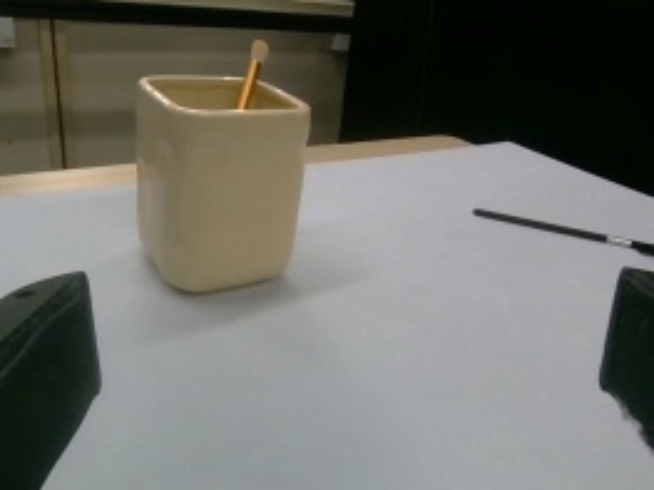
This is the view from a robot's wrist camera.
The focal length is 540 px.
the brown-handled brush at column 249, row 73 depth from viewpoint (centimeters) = 33.7
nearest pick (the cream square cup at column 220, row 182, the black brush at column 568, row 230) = cream square cup
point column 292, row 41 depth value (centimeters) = 172.8
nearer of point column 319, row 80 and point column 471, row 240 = point column 471, row 240
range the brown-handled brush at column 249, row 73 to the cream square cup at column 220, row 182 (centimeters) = 9.5
